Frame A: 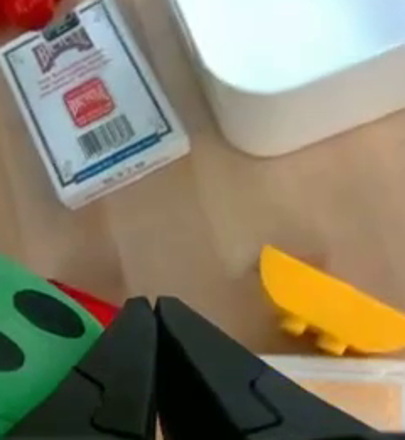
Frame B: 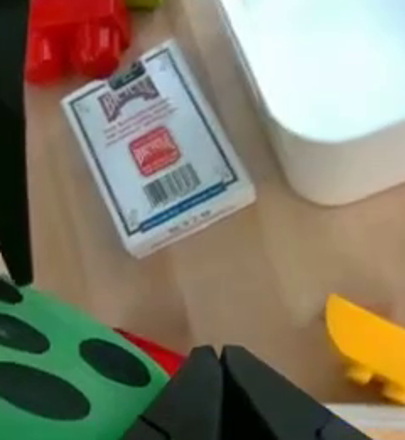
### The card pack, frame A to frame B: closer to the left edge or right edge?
right edge

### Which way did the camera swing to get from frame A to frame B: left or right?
left

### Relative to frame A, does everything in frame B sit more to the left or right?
right

